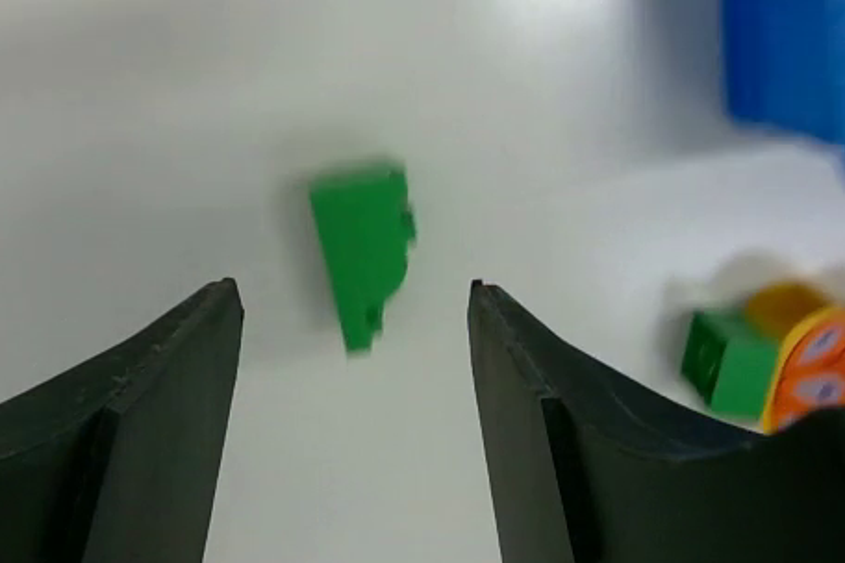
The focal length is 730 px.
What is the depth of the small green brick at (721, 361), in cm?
26.7
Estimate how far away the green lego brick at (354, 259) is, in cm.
25.8
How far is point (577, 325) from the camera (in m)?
0.288
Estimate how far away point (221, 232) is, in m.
0.282
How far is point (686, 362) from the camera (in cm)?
28.7
